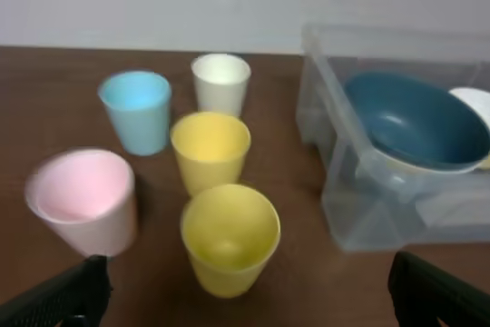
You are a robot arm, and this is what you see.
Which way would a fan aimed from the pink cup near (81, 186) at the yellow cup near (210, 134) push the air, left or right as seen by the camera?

Right

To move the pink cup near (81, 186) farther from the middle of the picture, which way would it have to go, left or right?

Left

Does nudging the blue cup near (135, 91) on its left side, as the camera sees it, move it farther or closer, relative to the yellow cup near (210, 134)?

Closer

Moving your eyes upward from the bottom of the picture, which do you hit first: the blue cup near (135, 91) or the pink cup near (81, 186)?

The pink cup

